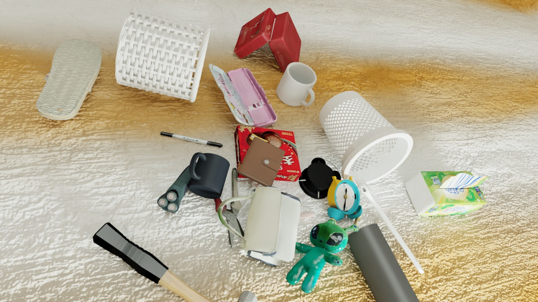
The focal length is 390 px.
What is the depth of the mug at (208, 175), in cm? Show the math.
Opposite edges: (209, 153), (209, 198)
Physical span: about 9.8 cm
Span in the image = 198 - 153 = 45 px
Depth = focal length * physical span / span in the image = 390 * 9.8 / 45 = 84.9 cm
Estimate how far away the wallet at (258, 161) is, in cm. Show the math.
Opposite edges: (270, 143), (253, 180)
Physical span: about 9.7 cm
Span in the image = sqrt((270 - 253)^2 + (180 - 143)^2) = 41 px
Depth = focal length * physical span / span in the image = 390 * 9.7 / 41 = 92.3 cm
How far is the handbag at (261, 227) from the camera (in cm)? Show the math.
Opposite edges: (219, 219), (299, 219)
Physical span: about 16.8 cm
Span in the image = 299 - 219 = 80 px
Depth = focal length * physical span / span in the image = 390 * 16.8 / 80 = 81.9 cm
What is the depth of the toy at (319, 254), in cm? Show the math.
Opposite edges: (288, 282), (356, 218)
Physical span: about 20.3 cm
Span in the image = sqrt((356 - 288)^2 + (282 - 218)^2) = 93 px
Depth = focal length * physical span / span in the image = 390 * 20.3 / 93 = 85.1 cm
